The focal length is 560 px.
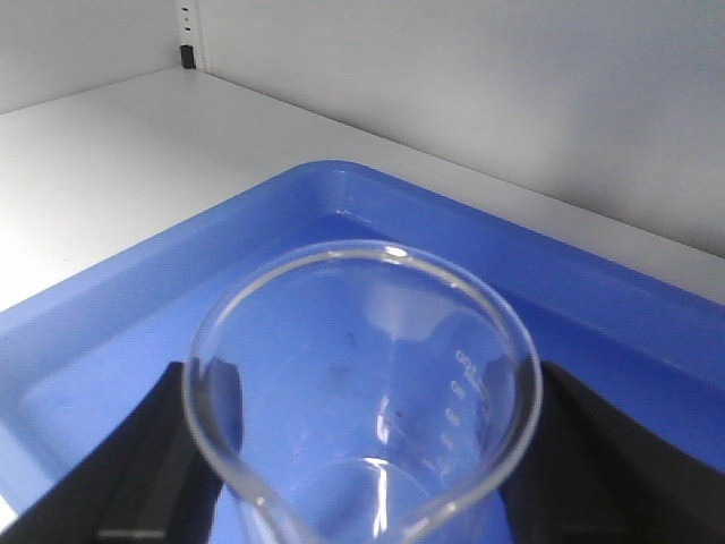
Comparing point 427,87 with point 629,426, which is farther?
point 427,87

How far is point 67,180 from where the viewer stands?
42.6cm

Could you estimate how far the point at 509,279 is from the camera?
320 mm

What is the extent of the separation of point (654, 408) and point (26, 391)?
0.931ft

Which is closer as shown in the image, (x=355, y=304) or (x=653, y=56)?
(x=355, y=304)

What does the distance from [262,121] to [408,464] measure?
1.443 ft

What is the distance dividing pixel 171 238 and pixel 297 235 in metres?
0.08

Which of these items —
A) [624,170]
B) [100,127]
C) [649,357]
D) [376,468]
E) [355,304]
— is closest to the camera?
[355,304]

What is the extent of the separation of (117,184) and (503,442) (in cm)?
40.3

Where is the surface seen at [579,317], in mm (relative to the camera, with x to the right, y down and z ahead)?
(117, 35, 303)

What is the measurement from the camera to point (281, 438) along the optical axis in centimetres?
13.2

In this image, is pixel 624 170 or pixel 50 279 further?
pixel 624 170

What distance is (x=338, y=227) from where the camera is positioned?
14.36 inches

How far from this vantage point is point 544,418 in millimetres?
91

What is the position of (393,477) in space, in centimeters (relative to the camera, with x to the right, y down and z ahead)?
(0.8, 5.6, 14.1)

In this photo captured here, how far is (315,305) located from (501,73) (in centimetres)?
33.2

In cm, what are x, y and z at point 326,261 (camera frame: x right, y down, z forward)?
(-0.7, 0.2, 11.6)

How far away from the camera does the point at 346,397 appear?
5.19 inches

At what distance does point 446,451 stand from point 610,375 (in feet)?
0.64

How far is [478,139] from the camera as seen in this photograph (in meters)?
0.44

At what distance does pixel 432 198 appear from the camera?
0.35 m

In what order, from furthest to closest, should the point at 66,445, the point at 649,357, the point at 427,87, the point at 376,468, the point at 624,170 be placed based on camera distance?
the point at 427,87
the point at 624,170
the point at 649,357
the point at 66,445
the point at 376,468

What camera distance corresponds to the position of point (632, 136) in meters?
0.37
